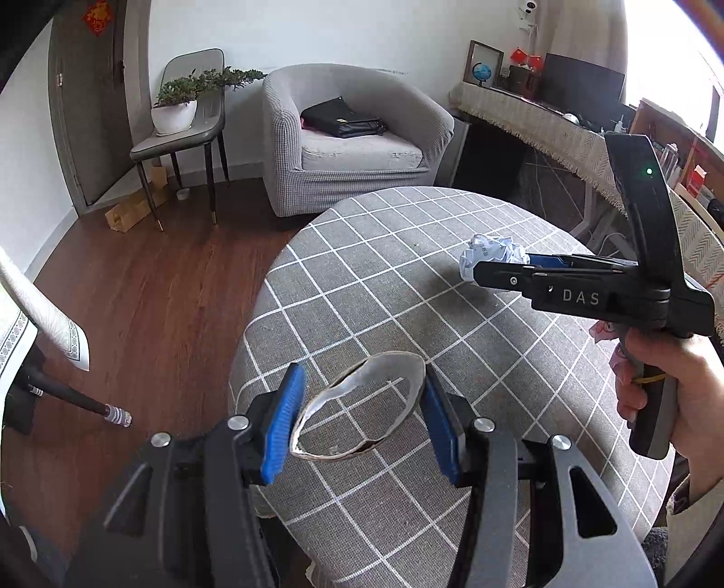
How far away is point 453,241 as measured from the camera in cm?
27.0

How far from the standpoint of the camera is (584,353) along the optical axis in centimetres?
19.0

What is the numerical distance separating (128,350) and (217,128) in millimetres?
936

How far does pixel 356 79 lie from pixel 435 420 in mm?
1475

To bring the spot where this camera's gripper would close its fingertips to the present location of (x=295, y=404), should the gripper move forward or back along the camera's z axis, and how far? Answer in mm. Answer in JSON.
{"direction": "back", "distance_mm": 34}

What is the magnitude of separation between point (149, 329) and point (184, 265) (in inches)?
12.08

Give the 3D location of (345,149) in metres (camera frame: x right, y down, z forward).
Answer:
(-0.049, -0.532, 0.879)

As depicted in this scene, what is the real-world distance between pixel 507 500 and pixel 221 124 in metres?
1.40

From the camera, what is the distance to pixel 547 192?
4.060 ft

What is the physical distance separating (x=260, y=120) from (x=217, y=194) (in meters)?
0.46

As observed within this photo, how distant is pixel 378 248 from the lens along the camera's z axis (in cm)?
24.7

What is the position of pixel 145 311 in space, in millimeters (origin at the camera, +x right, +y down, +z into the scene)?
(-747, 42, 762)

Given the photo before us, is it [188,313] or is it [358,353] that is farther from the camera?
[188,313]

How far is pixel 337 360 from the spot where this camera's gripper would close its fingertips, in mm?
41

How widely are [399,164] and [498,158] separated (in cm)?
80.2

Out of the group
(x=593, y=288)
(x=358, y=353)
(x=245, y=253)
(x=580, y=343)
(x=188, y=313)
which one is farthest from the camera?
(x=245, y=253)

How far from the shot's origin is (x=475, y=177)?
1.40 metres

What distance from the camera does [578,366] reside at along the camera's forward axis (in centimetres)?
18.0

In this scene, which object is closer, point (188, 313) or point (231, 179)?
point (188, 313)

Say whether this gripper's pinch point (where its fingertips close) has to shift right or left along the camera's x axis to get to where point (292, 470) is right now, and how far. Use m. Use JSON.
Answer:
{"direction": "left", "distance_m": 0.034}

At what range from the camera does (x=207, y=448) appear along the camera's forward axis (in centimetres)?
5.7

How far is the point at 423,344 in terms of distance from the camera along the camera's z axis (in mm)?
183

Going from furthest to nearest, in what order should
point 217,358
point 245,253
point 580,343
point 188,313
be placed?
point 245,253
point 188,313
point 217,358
point 580,343

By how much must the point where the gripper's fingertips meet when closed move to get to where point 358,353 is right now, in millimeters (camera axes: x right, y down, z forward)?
(-1, -1, 43)

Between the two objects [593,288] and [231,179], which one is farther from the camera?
[231,179]

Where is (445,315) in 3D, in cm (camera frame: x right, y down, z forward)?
(6.5, 1.2, 20.3)

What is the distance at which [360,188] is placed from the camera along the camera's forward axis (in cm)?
99.2
